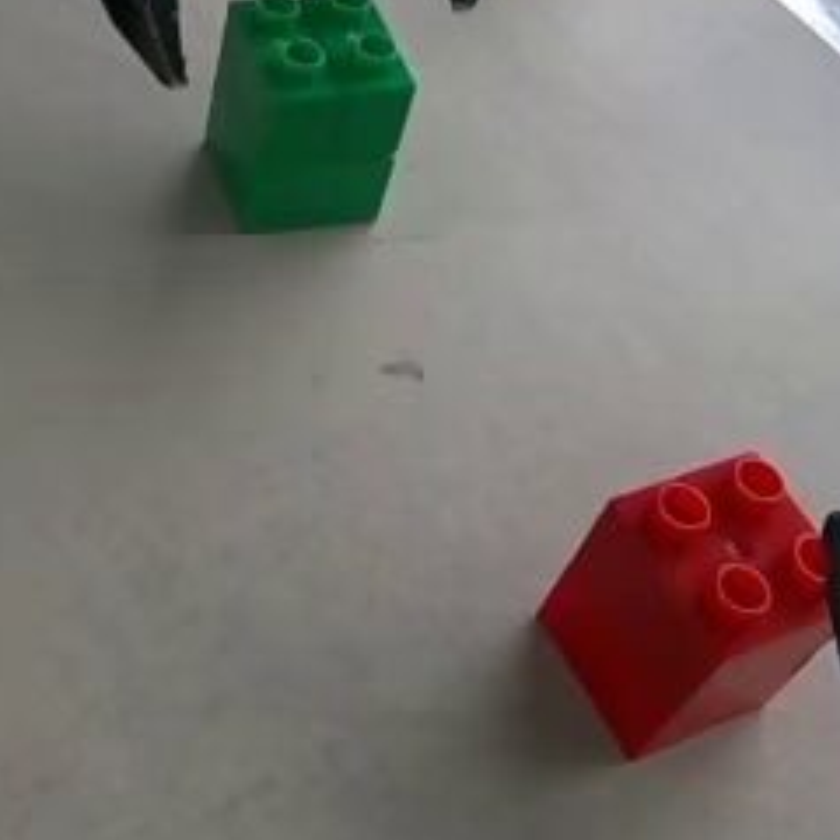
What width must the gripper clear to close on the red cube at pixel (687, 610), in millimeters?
45 millimeters
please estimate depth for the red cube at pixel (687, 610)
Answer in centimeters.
20.3 centimeters
